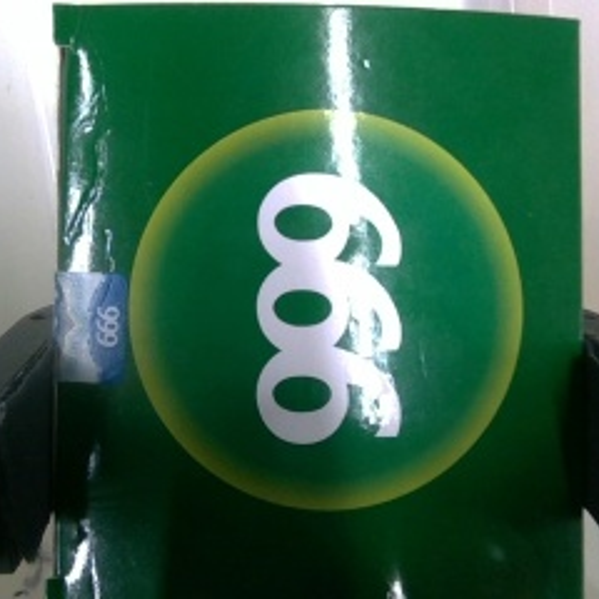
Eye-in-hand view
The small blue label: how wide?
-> 0.010 metres.
